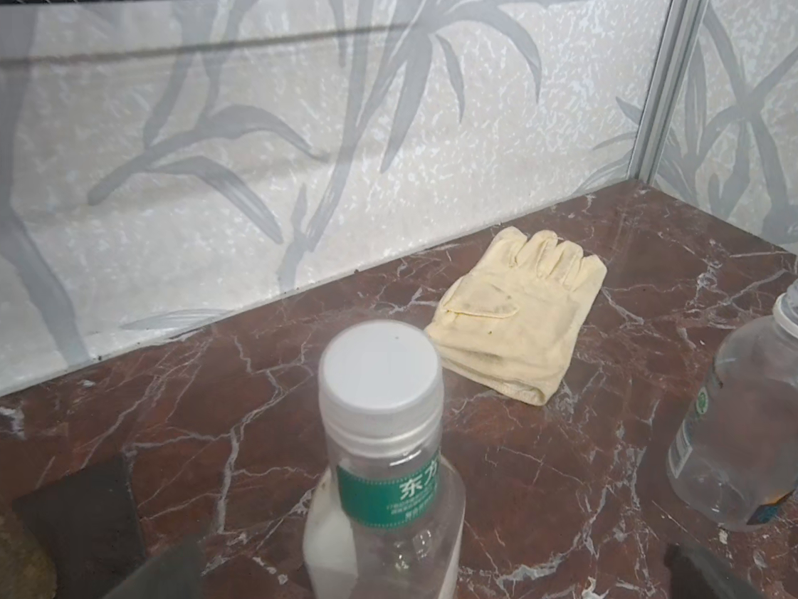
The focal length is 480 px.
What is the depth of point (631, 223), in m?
0.652
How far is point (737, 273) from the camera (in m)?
0.567
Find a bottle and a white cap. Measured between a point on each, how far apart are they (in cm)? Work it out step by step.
Bottle: at (772, 409), depth ≈ 27.4 cm
White cap: at (379, 364), depth ≈ 15.2 cm
Gap in the image plane ≈ 21.5 cm
Depth gap = 27.4 - 15.2 = 12.2 cm
Distance = sqrt(gap in the image plane^2 + depth gap^2) = sqrt(21.5^2 + 12.2^2) = 24.7 cm
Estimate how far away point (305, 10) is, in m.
0.430
